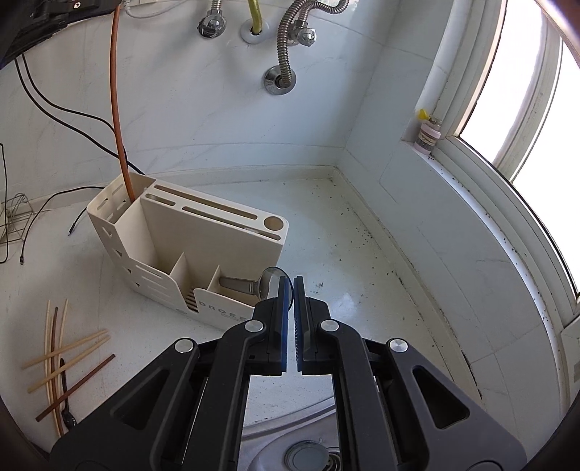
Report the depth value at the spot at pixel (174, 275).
About 21.8 cm from the camera.

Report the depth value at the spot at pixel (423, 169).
About 35.2 cm from the camera.

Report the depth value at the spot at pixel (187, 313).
About 26.7 cm from the camera.

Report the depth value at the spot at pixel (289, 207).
About 49.2 cm from the camera.

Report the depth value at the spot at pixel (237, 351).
About 6.5 cm from the camera.

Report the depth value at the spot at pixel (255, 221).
About 20.5 cm from the camera.

